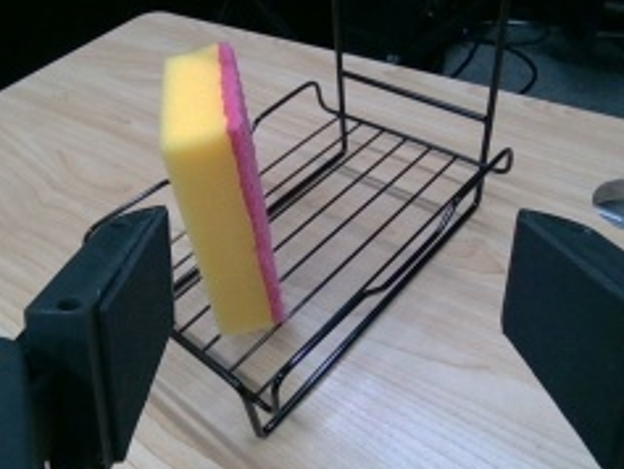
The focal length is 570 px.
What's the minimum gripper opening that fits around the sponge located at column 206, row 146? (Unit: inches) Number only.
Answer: 1.2
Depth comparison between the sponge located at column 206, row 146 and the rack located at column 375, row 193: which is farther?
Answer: rack
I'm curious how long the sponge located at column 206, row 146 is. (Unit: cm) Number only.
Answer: 12.3
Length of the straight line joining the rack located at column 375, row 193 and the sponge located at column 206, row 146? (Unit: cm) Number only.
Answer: 20.4
